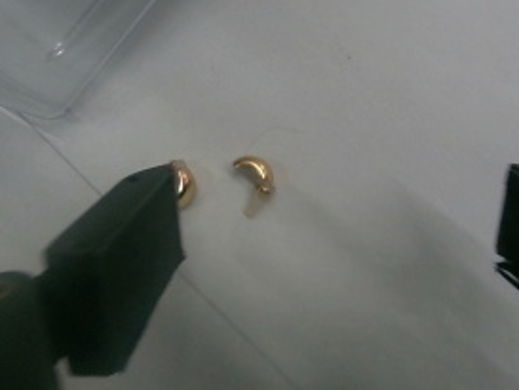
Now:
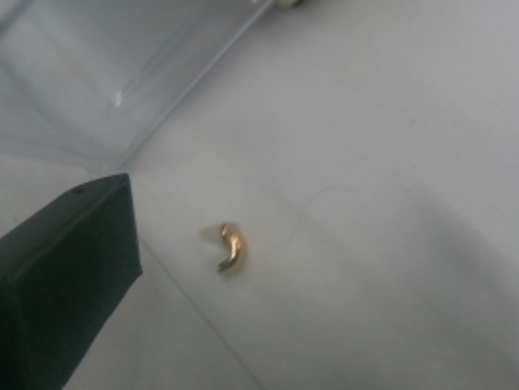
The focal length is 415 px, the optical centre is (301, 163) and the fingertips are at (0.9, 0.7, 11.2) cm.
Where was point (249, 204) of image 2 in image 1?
[197, 143]
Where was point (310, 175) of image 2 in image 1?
[255, 113]
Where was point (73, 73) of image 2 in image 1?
[9, 27]
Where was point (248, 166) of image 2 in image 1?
[193, 108]
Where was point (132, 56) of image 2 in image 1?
[68, 6]
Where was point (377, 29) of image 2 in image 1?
out of view
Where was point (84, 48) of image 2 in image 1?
[19, 3]
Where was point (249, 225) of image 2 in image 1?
[197, 161]
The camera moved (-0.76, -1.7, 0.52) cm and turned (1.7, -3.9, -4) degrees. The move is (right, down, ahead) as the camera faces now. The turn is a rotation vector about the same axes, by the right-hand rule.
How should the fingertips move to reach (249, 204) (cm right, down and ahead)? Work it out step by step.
Same point in image 1: (197, 143)
Lens distortion: small
Corrected for the turn = (197, 143) rotated by (-1.7, 3.9, 4) degrees = (228, 149)
Shift in y = 149 - 204 = -55 px
Pixels from centre = 149 - 163 = -14 px
Depth = (focal length * move down - pixels from centre * move ahead) / shift = (415 * (-1.7) - (-14) * 0.52) / (-55) = (-705.5 - (-7.28)) / (-55) = -698.22 / (-55) = 12.7 cm
Right of the camera = (x - centre x) * depth / focal length = (249 - 301) * 12.7 / 415 = -1.6 cm
Down from the camera = (y - centre y) * depth / focal length = (204 - 163) * 12.7 / 415 = 1.3 cm
Offset = (right, down, depth) - fingertips = (-1.6, 1.3, 12.7) - (0.9, 0.7, 11.2) = (-2.5, 0.6, 1.5) cm
Would closing now pinch that exact spot? maybe
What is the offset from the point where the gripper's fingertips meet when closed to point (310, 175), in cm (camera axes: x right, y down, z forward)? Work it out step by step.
Same point in image 1: (255, 113)
Lens distortion: small
Corrected for the turn = (255, 113) rotated by (-1.7, 3.9, 4) degrees = (287, 124)
Shift in y = 124 - 175 = -51 px
Pixels from centre = 124 - 163 = -39 px
Depth = (focal length * move down - pixels from centre * move ahead) / shift = (415 * (-1.7) - (-39) * 0.52) / (-51) = (-705.5 - (-20.28)) / (-51) = -685.22 / (-51) = 13.4 cm
Right of the camera = (x - centre x) * depth / focal length = (310 - 301) * 13.4 / 415 = 0.3 cm
Down from the camera = (y - centre y) * depth / focal length = (175 - 163) * 13.4 / 415 = 0.4 cm
Offset = (right, down, depth) - fingertips = (0.3, 0.4, 13.4) - (0.9, 0.7, 11.2) = (-0.6, -0.3, 2.2) cm
Would closing now pinch that exact spot? no
